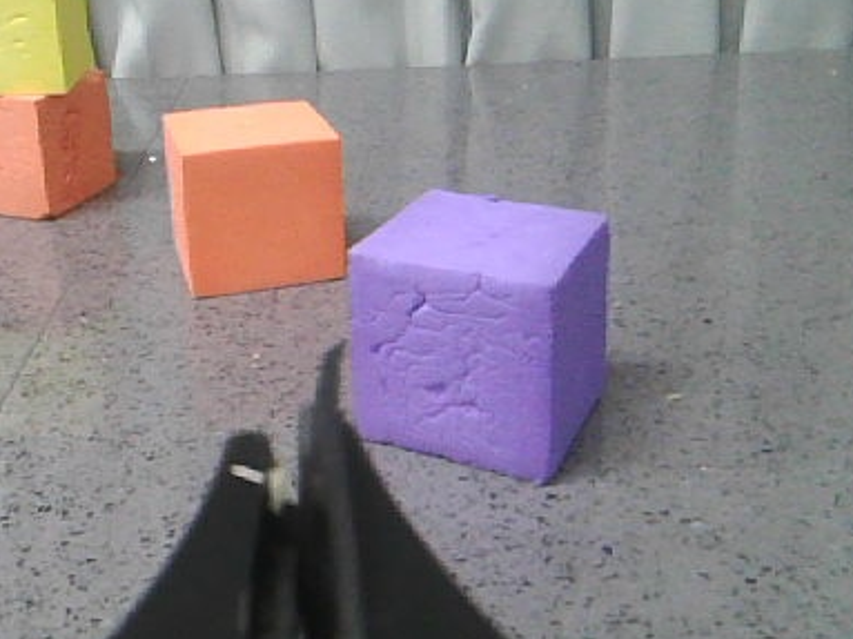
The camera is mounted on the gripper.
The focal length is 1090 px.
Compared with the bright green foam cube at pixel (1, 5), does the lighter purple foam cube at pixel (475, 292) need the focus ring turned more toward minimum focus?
Yes.
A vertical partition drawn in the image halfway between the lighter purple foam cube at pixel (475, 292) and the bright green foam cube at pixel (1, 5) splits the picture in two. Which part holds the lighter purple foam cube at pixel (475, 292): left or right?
Right.
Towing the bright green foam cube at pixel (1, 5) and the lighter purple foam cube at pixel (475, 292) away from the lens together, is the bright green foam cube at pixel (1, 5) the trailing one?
No.
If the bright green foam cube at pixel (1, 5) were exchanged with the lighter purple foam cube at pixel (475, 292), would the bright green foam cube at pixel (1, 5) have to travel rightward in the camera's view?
Yes.
